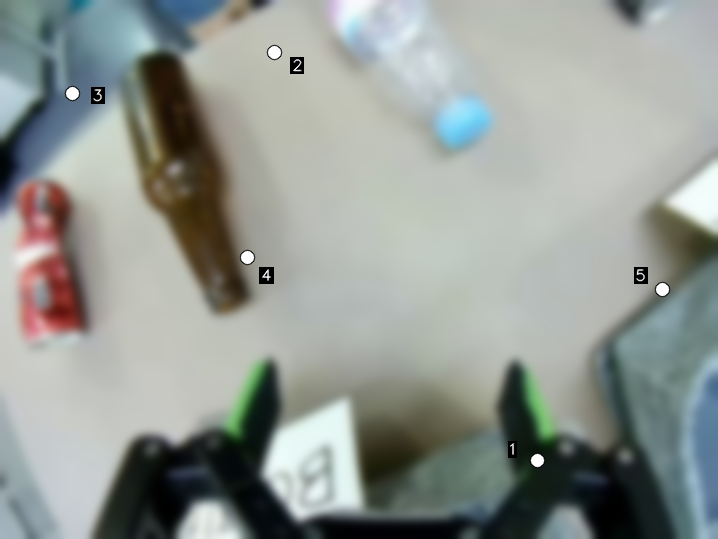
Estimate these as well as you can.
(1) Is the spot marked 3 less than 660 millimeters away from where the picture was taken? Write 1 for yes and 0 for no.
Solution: 0
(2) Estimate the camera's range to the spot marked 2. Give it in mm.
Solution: 272 millimeters
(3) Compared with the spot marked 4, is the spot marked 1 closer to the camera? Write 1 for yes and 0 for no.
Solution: 1
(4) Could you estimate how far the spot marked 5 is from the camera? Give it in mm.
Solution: 203 millimeters
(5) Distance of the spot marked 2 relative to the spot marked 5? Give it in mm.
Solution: 317 millimeters
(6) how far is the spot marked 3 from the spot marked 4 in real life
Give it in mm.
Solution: 1462 millimeters
